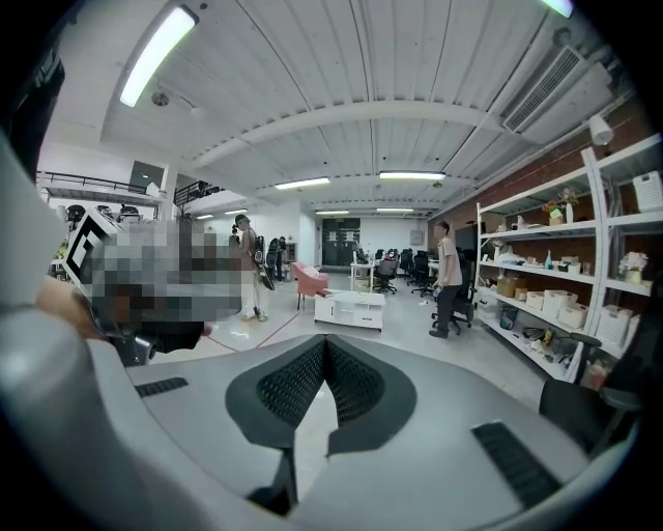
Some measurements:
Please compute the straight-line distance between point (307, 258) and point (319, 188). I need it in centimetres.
The distance is about 245.2 centimetres.

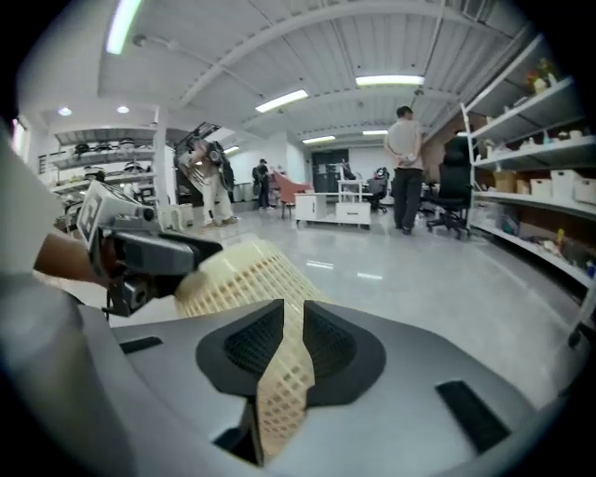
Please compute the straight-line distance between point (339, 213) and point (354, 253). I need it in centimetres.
The distance is about 82.1 centimetres.

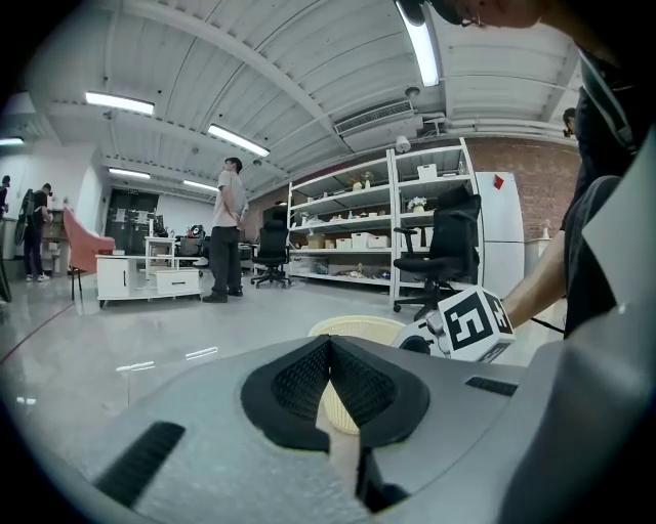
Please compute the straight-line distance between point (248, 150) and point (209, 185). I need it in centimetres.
The distance is about 191.2 centimetres.

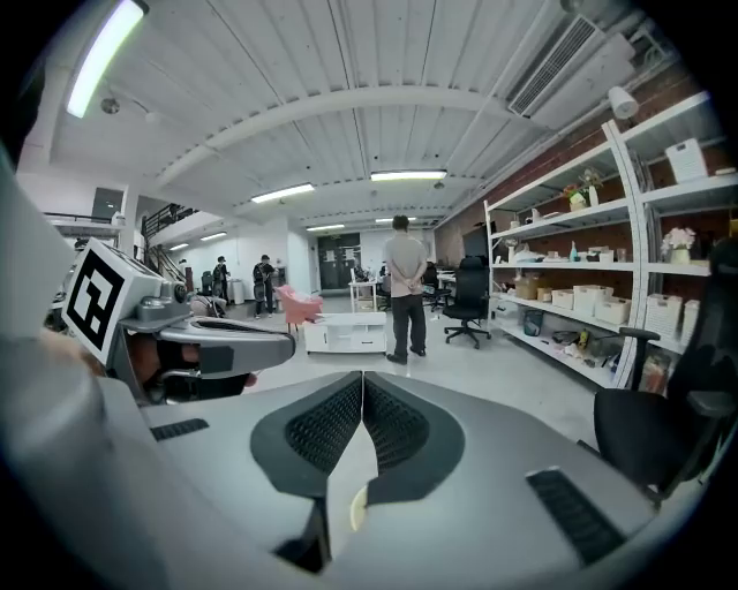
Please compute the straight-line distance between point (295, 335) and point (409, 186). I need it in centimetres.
The distance is about 393.7 centimetres.

